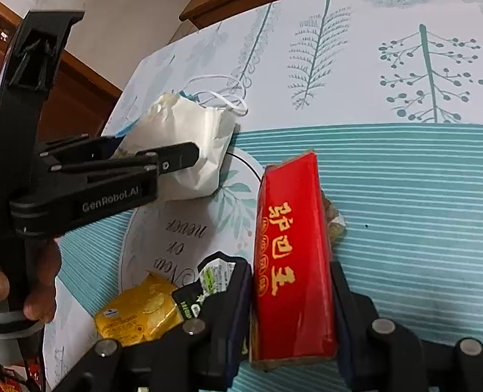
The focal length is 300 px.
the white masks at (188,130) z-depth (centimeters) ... 22.9
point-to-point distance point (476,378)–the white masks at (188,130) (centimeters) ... 23.0
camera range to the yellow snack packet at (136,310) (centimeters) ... 21.7
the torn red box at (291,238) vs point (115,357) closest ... point (115,357)
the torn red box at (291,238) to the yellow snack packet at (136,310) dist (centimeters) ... 16.8
